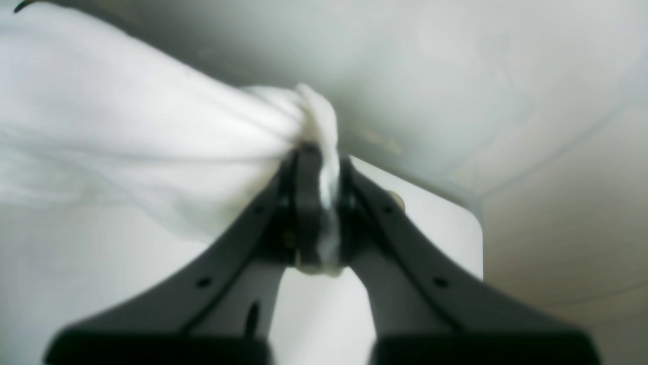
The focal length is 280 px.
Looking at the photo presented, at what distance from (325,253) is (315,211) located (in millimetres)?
16

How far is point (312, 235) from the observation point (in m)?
0.09

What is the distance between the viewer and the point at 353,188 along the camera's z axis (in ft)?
0.31

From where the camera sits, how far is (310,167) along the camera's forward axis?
99mm

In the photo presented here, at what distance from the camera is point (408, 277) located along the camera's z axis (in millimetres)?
61

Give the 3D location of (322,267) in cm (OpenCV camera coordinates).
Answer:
(-0.1, 3.0, 9.9)

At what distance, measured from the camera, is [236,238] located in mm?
73

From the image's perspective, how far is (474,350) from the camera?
0.121ft

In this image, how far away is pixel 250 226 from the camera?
7.8 centimetres

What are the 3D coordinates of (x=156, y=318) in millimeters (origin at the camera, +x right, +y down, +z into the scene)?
(-30, 24, 48)

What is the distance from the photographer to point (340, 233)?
0.318 feet

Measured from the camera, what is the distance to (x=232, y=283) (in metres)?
0.06

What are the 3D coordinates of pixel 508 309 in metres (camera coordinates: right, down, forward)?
(0.035, 0.024, 0.052)
